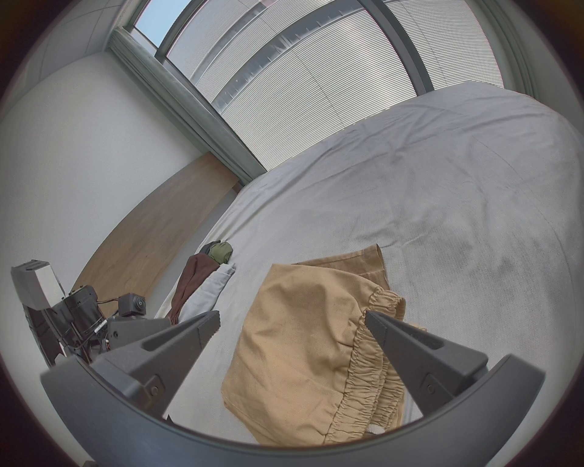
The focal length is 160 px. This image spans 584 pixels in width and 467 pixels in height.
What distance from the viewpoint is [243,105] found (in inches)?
38.69

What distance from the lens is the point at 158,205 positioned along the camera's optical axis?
2.675ft

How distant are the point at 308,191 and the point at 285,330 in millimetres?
397

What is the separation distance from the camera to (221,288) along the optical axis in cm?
41.8

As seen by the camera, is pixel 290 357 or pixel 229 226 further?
pixel 229 226

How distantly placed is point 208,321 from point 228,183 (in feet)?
4.60

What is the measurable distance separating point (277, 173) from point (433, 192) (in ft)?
2.88

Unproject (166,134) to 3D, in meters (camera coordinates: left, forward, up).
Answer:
(1.054, 0.972, 0.841)

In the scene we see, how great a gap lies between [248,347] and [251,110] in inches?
54.87

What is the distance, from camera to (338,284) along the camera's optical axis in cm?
17.9

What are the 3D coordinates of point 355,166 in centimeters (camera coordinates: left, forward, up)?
(-18.5, 41.9, 19.4)

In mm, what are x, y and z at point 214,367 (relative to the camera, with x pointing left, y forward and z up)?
(153, 236, -266)

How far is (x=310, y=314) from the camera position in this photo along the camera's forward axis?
0.601ft

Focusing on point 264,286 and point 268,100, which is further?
point 268,100

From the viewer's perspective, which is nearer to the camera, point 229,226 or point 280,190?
point 280,190

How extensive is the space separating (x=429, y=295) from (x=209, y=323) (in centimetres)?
20.5

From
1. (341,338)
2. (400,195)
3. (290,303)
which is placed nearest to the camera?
(341,338)

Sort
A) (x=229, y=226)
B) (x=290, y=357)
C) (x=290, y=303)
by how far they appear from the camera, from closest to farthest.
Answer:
(x=290, y=357), (x=290, y=303), (x=229, y=226)

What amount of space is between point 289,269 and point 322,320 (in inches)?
4.59

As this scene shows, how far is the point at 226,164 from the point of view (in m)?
1.27

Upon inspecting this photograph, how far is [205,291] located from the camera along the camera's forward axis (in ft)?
1.36

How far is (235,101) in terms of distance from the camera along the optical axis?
968mm

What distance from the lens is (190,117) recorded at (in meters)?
0.96
